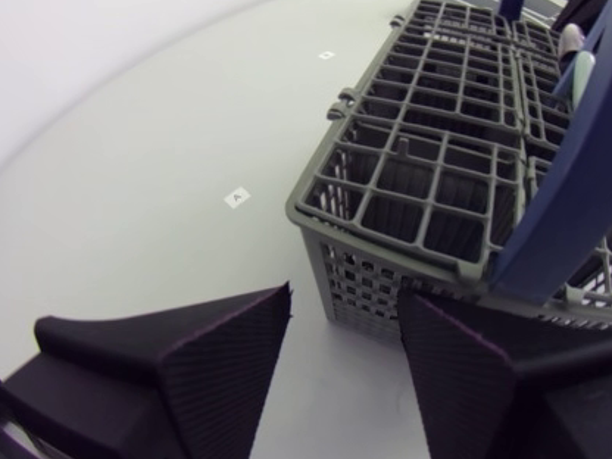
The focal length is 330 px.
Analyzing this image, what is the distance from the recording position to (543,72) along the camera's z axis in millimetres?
137

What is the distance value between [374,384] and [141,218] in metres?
0.225

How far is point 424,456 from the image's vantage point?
149 millimetres

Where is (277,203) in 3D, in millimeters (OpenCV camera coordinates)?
(-22, -20, 257)

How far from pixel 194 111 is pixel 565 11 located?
14.82 inches

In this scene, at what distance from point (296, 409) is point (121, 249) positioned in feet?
0.618

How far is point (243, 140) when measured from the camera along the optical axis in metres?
0.302

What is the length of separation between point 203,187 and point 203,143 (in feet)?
0.191

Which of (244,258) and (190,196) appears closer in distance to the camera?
(244,258)

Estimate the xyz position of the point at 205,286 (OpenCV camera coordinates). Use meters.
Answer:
(-0.071, 0.040, 0.226)

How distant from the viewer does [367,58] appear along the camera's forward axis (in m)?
0.363

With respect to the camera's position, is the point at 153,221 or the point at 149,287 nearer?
the point at 149,287

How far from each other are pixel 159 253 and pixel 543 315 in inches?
9.80

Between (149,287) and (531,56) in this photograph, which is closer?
(531,56)

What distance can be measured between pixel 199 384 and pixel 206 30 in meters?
0.576

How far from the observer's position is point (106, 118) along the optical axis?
14.46 inches

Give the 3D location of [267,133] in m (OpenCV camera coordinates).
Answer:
(-0.038, -0.090, 0.304)

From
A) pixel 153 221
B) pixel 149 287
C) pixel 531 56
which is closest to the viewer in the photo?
pixel 531 56

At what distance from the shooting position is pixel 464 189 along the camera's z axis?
0.116 meters

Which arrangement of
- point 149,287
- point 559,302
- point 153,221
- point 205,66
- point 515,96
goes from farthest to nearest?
1. point 205,66
2. point 153,221
3. point 149,287
4. point 515,96
5. point 559,302

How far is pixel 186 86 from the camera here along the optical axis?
0.376 meters

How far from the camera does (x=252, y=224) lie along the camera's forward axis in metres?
0.249

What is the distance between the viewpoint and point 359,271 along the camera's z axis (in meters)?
0.122
